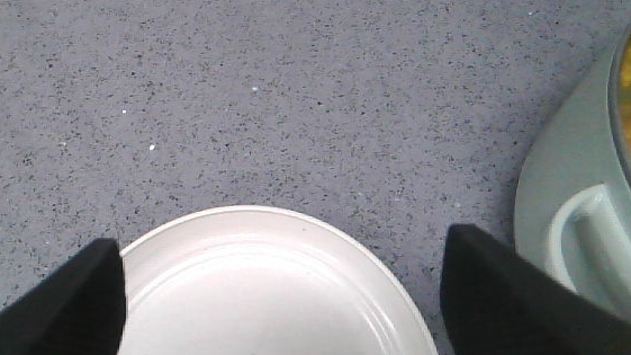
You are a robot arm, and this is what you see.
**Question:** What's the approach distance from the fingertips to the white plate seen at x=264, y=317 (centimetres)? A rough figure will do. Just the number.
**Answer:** 15

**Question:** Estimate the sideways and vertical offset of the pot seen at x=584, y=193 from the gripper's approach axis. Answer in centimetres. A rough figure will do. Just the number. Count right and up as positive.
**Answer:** 12, -3

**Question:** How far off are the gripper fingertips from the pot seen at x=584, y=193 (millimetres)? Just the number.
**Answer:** 155

